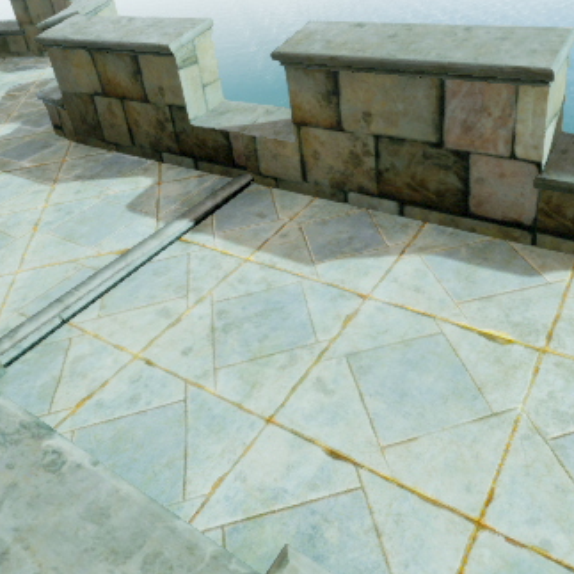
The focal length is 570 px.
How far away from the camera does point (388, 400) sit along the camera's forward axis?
3513mm

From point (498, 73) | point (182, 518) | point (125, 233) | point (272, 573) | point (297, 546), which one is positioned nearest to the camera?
point (272, 573)

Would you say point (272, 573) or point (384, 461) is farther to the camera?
point (384, 461)

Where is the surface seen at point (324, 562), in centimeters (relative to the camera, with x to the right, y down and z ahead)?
(18, 122, 287)

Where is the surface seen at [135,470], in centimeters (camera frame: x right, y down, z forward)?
(-83, 97, 341)

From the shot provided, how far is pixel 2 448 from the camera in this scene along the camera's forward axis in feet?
11.3

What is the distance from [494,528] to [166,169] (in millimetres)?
4994

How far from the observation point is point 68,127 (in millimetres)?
7486

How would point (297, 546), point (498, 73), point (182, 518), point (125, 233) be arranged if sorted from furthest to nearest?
point (125, 233) → point (498, 73) → point (182, 518) → point (297, 546)

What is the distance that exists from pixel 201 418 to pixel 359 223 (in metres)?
2.28

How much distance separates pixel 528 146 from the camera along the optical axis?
156 inches

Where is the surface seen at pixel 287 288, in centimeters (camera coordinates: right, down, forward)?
(0, -2, 447)

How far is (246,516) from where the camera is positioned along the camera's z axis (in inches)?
122

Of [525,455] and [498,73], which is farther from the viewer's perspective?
[498,73]

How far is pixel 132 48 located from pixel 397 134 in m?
3.10

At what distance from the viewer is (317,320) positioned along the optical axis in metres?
4.14

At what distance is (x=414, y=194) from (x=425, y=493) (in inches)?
100

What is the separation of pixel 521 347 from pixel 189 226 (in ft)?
9.97

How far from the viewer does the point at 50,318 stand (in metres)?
4.44

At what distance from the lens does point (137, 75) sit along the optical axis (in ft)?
19.8

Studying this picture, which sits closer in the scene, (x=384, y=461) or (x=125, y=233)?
(x=384, y=461)

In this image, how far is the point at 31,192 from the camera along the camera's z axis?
255 inches

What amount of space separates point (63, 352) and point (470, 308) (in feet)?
9.48
